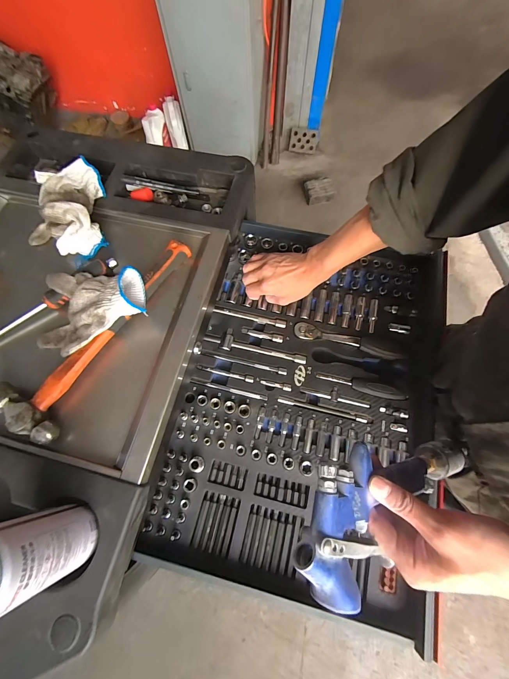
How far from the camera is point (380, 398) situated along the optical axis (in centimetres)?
46.7

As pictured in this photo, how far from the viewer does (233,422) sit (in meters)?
0.457

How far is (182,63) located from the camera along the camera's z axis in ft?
4.575

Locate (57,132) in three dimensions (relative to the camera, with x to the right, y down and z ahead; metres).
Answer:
(-0.376, -0.395, 0.550)

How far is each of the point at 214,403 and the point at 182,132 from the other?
5.961 ft

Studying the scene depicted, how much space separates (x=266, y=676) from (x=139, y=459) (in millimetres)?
1361

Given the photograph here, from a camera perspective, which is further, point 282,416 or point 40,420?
point 282,416

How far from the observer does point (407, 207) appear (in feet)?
1.064

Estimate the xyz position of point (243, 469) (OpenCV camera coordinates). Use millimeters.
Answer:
(-16, 198, 437)

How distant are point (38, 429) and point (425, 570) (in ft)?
1.348

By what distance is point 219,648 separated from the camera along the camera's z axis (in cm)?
114.2

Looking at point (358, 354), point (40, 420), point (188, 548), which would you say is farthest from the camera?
point (358, 354)

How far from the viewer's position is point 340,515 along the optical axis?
0.228m

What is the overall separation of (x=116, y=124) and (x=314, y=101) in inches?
49.35

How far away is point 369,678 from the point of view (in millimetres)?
1082

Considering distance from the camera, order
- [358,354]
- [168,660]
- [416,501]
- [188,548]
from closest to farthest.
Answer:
1. [416,501]
2. [188,548]
3. [358,354]
4. [168,660]

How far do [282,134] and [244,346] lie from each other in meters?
1.809

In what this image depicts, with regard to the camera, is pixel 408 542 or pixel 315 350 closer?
pixel 408 542

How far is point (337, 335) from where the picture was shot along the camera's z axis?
510mm

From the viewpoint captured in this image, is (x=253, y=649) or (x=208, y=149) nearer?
(x=253, y=649)

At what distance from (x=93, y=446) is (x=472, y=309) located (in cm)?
168.8

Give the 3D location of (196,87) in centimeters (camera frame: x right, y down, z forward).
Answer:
(-30.1, -130.6, 149.4)

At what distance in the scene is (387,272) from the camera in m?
0.542
